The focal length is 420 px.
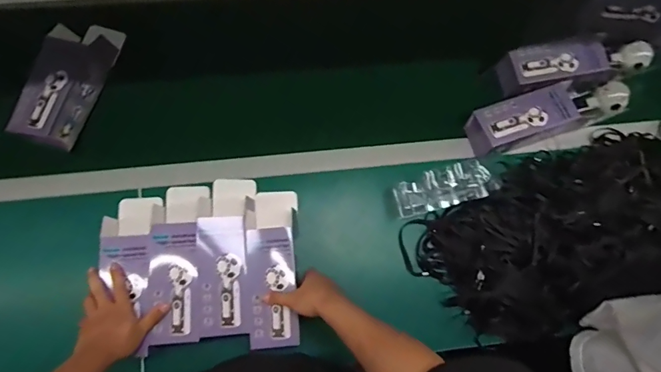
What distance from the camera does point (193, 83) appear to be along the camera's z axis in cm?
79.6

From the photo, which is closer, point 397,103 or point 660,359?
point 660,359

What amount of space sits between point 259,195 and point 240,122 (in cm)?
19.6

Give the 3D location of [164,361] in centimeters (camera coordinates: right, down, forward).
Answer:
(-27.7, 29.3, 69.4)

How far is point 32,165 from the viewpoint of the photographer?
2.426 ft

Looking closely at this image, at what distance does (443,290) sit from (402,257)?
92mm

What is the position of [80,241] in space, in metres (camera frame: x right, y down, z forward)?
(-0.446, 0.099, 0.741)

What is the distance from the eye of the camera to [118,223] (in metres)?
0.735

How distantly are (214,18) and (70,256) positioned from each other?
49.6 centimetres

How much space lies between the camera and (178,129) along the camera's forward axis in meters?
0.806

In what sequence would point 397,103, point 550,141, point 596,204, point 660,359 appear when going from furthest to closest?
point 397,103 → point 550,141 → point 596,204 → point 660,359

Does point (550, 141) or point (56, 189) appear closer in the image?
point (56, 189)

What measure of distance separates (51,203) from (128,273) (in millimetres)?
216

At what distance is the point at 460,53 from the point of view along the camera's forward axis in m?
0.877

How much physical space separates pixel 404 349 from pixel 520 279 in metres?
0.305

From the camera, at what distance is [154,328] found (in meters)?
0.655

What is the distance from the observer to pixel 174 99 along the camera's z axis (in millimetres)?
790

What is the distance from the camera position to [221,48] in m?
0.787

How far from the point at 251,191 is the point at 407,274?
32.2cm

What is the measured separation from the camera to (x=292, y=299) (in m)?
0.646

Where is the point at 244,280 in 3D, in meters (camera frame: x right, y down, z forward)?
(-0.140, 0.154, 0.679)

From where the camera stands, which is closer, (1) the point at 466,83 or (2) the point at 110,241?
(2) the point at 110,241

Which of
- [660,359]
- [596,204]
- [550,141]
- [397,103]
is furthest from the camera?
[397,103]
